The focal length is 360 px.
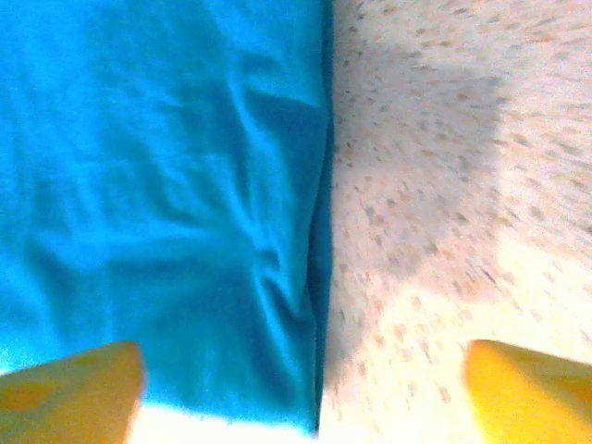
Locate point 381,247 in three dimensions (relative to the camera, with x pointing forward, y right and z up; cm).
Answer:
(13.7, 3.2, -0.8)

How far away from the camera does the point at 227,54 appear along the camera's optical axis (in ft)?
0.418

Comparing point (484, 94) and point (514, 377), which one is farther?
point (484, 94)

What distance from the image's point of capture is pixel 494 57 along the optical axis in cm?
12.3

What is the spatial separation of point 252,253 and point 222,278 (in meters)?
0.016

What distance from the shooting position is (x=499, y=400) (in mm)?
80

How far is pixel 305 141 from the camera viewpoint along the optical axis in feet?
0.403

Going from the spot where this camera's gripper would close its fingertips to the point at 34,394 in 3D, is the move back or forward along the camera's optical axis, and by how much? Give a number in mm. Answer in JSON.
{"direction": "back", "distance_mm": 23}

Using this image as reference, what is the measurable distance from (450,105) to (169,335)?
5.31 inches

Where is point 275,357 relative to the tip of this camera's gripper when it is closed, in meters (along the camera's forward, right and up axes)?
(0.037, -0.009, -0.013)

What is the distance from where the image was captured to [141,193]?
0.453 feet

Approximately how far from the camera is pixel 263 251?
131 mm

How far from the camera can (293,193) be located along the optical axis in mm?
124

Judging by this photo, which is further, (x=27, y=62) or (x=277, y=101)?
(x=27, y=62)

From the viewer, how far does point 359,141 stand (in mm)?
138

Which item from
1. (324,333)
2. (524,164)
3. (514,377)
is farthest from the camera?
(324,333)

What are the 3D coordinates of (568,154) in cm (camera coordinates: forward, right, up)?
(11.7, 8.9, 2.3)

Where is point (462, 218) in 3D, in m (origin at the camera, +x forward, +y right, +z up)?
(0.128, 0.059, 0.002)

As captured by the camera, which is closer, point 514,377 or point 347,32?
point 514,377

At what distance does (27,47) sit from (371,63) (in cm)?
14.6

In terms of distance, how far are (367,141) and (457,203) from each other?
1.56 inches

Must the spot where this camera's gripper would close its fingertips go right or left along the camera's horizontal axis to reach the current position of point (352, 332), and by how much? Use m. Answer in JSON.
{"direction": "right", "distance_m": 0.020}

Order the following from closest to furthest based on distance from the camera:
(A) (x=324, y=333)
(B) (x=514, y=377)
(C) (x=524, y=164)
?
(B) (x=514, y=377) → (C) (x=524, y=164) → (A) (x=324, y=333)

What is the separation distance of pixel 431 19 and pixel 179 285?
0.447 feet

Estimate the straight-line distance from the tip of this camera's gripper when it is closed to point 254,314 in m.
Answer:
0.045

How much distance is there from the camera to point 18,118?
161 mm

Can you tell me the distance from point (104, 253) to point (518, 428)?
14.7 cm
